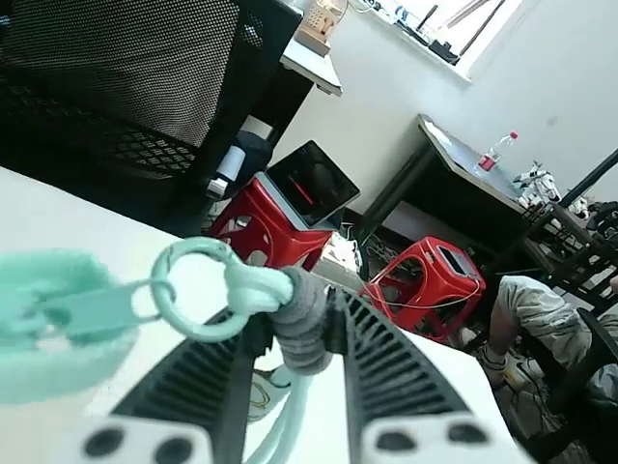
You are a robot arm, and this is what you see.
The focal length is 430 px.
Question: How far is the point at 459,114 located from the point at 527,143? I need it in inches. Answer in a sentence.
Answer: The distance separating the point at 459,114 and the point at 527,143 is roughly 16.8 inches.

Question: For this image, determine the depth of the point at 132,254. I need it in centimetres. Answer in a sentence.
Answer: Seen from the camera, the point at 132,254 lies at a depth of 38.5 centimetres.

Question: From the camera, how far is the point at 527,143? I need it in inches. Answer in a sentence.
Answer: From the lens, the point at 527,143 is about 92.6 inches away.

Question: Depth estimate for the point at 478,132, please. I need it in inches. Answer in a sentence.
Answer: The camera sees the point at 478,132 at a depth of 91.2 inches.

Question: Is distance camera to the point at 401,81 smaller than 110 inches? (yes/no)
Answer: yes

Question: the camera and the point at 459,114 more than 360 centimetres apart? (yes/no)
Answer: no

